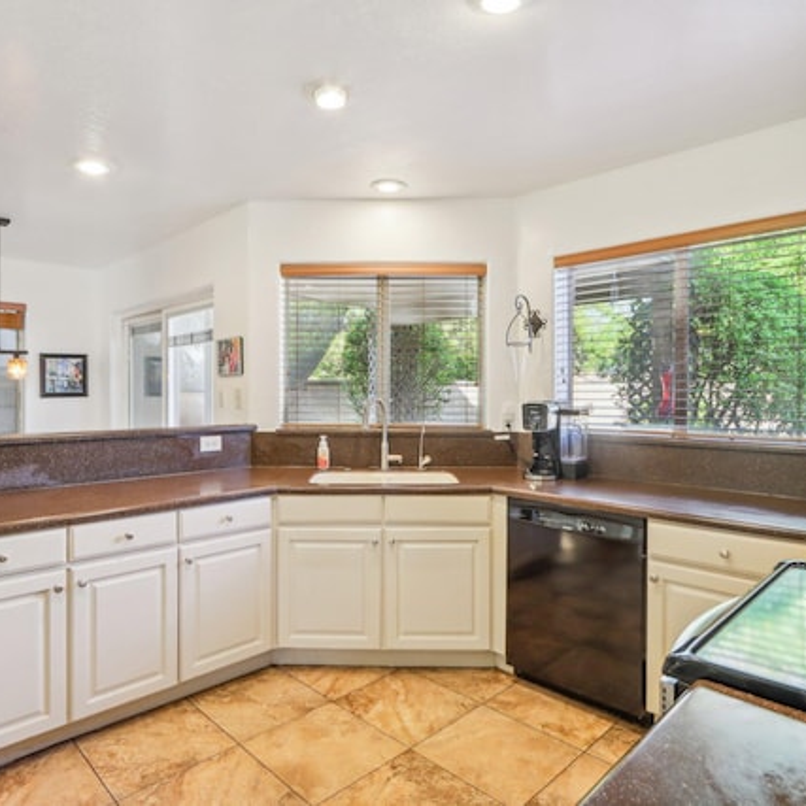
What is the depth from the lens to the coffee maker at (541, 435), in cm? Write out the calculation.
Opposite edges: (540, 401), (542, 478)
True size parallel to the image plane ≈ 37.3 cm
Apparent size = √((542 - 540)² + (478 - 401)²) = 77 px
Focal length ≈ 590 px
Distance = focal length × true size / apparent size = 590 × 37.3 / 77 = 285.8 cm
